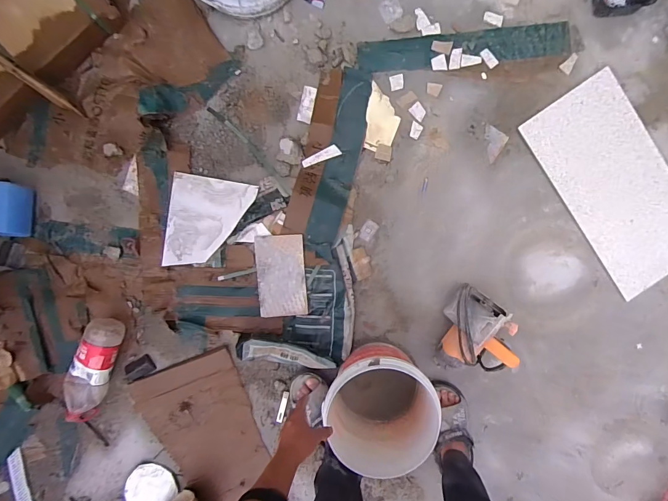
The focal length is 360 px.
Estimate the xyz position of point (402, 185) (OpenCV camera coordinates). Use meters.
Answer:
(0.199, -0.180, 1.016)

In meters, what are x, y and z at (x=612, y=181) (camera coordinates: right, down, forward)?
(0.803, -0.198, 0.981)

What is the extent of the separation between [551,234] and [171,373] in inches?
46.47

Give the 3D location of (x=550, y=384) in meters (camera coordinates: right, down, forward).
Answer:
(0.647, 0.400, 0.995)

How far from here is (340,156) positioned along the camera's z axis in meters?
1.024

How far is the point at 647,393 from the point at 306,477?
1.052 m

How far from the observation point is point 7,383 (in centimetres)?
103.8

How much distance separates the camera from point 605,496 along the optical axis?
0.973m

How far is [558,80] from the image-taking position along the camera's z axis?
0.988 meters

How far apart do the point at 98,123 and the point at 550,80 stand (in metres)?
1.306

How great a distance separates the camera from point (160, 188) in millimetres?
1085

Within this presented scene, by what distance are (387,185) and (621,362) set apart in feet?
2.874

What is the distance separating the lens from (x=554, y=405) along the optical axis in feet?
3.254

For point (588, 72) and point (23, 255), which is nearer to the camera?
point (588, 72)

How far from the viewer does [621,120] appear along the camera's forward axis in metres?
0.972

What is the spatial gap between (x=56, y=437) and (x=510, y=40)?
1.714 meters

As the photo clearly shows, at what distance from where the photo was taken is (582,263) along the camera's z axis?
996 millimetres

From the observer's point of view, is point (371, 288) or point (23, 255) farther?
point (23, 255)

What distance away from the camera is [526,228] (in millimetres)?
1003

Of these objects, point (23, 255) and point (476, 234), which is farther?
point (23, 255)

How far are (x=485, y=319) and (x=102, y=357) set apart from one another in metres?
1.020
